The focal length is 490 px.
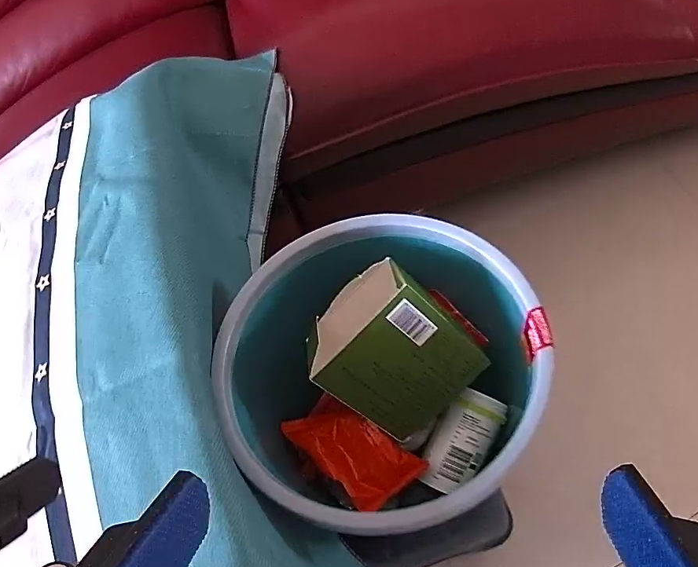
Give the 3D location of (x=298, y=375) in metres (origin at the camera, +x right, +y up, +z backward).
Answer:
(-0.049, -0.086, -0.450)

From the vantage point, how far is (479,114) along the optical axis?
25.54 inches

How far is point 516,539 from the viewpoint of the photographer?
58.4 cm

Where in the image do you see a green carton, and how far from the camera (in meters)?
(404, 367), 0.334 meters

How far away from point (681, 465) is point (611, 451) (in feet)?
0.41

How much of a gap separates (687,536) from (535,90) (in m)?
0.68

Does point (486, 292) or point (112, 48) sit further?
point (112, 48)

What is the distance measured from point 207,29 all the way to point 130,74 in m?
0.17

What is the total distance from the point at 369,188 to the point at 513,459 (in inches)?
20.35

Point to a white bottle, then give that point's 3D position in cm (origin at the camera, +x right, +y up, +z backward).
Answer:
[463,437], at (9.1, -12.4, -36.7)

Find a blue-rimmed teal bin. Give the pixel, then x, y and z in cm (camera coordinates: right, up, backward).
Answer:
(225, 367), at (-8.8, -5.8, -33.0)

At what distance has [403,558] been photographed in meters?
0.51

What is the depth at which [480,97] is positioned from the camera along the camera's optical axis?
60.9cm

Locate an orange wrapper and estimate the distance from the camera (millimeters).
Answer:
[357, 452], 363 millimeters

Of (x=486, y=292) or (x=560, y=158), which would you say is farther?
(x=560, y=158)

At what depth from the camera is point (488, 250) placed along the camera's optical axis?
34.0 centimetres

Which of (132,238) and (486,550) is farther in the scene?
(486,550)

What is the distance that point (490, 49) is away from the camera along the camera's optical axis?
57.7 centimetres

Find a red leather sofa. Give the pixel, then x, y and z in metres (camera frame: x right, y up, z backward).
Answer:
(491, 29), at (0.185, 0.359, -0.584)

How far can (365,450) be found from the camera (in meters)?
0.36

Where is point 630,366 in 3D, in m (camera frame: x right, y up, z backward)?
(0.457, -0.127, -0.682)

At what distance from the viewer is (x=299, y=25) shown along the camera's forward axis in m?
0.65
